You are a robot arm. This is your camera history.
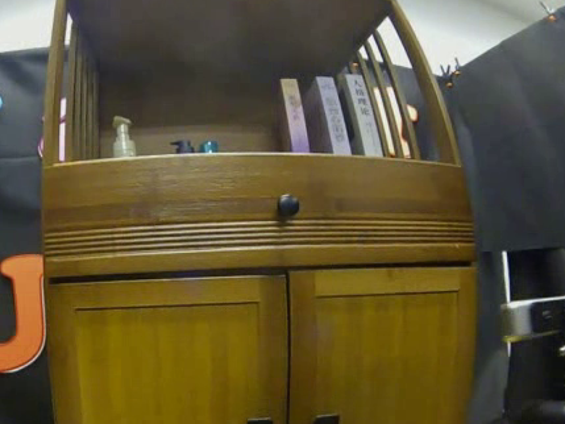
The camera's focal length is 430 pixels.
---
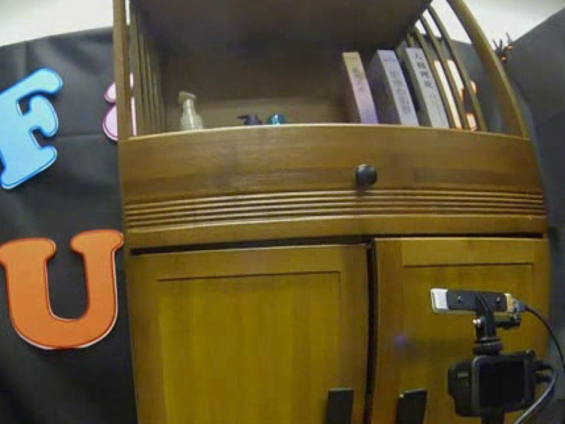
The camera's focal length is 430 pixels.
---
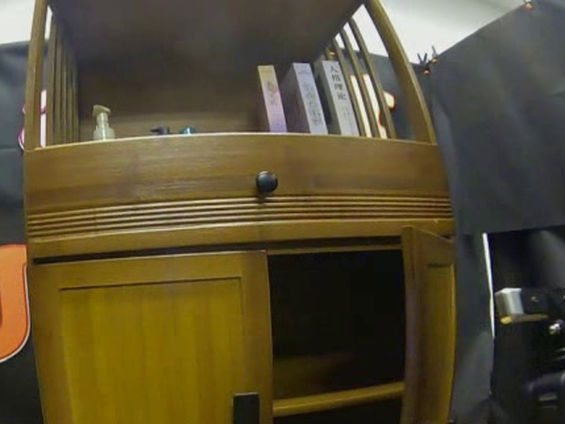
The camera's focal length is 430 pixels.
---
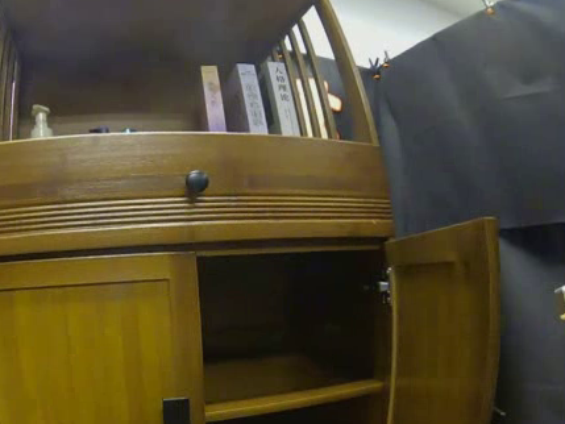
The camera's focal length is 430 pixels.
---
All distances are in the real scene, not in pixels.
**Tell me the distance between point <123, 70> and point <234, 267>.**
0.580 meters

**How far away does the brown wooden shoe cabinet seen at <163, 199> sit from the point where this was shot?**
0.472 meters

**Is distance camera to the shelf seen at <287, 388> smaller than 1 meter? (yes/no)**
yes

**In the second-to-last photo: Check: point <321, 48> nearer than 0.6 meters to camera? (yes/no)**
no

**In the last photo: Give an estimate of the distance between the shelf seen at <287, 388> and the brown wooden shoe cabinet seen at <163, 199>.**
0.343 meters

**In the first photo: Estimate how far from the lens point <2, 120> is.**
0.900 meters

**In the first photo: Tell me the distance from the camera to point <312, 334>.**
0.490 meters

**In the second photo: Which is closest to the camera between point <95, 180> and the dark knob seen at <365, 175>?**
the dark knob seen at <365, 175>

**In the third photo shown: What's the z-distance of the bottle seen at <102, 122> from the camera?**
0.812 meters

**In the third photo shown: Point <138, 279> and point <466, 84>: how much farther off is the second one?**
0.872 meters

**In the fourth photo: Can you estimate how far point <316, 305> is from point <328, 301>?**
0.052 meters

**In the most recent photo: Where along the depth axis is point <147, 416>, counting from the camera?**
0.411 meters

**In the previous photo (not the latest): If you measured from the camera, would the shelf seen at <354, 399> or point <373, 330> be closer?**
the shelf seen at <354, 399>

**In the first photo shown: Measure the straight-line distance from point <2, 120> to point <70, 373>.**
0.847 meters

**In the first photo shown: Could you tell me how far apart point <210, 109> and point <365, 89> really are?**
0.354 meters

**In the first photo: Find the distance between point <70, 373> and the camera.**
0.405 meters

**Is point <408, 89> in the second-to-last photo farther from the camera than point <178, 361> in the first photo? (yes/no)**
yes

